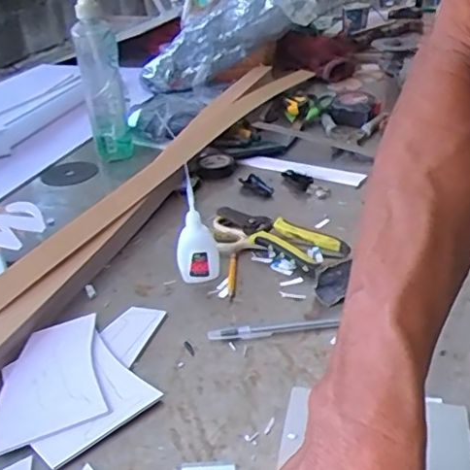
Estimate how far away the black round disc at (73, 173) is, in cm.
92.7
